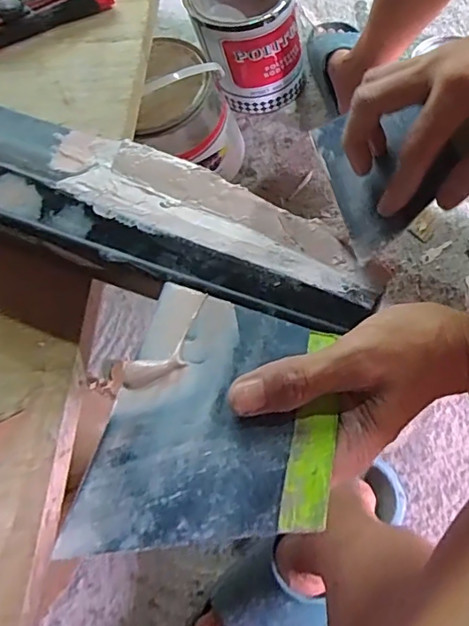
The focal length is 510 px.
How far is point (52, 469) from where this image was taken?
13.49 inches

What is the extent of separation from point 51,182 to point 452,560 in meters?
0.317

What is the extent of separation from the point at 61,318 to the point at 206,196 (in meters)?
0.113

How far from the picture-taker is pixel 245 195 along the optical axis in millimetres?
335

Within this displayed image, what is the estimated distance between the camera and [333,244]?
314 mm

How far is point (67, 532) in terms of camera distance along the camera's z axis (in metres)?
0.247

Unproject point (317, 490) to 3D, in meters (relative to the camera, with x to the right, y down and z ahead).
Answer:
(0.038, 0.066, 0.238)

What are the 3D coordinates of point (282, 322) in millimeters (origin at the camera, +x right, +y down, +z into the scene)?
(27, 0, 275)

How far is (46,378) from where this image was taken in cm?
35.2

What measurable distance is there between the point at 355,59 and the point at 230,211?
19.03 inches

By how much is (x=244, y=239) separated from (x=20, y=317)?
146 millimetres

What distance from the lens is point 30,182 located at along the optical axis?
36.5cm

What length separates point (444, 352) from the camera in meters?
0.247

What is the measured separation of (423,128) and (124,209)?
0.197m

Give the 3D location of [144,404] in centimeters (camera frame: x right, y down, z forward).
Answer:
(-3.5, 3.3, 26.8)

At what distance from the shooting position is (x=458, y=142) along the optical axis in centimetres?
24.9

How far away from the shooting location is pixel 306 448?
0.246 m

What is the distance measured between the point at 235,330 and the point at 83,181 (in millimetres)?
164
